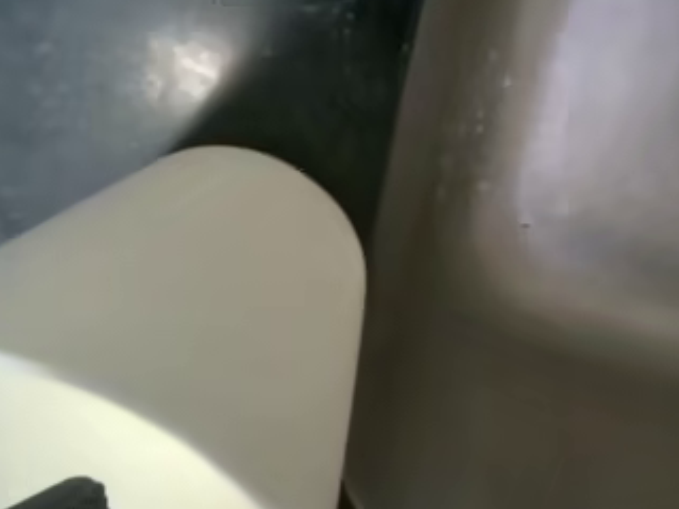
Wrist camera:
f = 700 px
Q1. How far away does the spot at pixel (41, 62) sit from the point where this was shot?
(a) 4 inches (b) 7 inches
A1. b

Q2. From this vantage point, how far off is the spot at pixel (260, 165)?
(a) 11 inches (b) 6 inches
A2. b

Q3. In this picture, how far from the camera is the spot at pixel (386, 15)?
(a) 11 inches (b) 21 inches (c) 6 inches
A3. c

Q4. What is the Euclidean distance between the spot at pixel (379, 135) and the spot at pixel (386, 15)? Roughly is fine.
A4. 1 inch

